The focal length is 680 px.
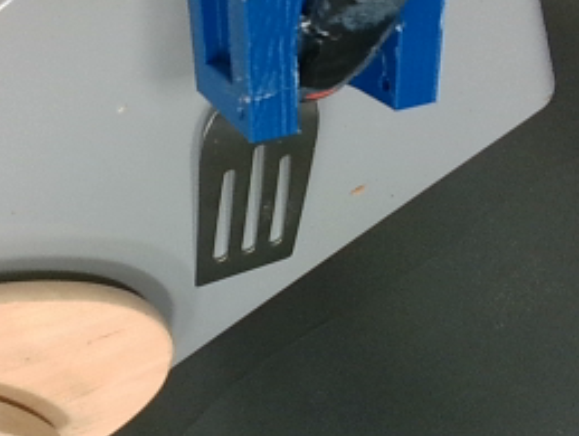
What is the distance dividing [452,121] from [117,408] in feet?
0.561

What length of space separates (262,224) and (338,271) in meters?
0.222

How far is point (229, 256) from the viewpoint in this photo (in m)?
0.260

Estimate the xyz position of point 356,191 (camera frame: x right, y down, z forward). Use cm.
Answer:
(2.6, -1.1, 27.0)

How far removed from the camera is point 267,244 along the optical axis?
26.6cm

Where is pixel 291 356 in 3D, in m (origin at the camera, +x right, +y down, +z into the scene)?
(0.001, 0.090, 0.449)

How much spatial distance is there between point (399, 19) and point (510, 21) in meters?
0.103

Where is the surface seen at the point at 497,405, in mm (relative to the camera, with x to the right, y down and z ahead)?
(115, 104, 388)

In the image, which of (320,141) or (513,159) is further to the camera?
(513,159)

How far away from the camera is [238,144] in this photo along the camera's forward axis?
0.214 m

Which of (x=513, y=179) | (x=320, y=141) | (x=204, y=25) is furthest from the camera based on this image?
(x=513, y=179)

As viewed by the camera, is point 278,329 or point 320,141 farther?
point 278,329

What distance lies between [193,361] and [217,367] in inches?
0.87

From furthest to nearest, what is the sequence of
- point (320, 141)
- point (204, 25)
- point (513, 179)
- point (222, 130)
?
point (513, 179) → point (320, 141) → point (222, 130) → point (204, 25)

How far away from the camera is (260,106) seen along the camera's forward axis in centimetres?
14.9

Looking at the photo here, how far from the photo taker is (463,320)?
420mm

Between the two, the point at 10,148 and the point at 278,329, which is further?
the point at 278,329

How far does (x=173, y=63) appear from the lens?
18.9 centimetres

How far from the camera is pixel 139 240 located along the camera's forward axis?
234mm

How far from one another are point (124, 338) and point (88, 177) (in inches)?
2.51

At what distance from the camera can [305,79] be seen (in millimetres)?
160

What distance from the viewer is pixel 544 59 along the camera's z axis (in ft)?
0.878

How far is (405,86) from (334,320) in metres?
0.305
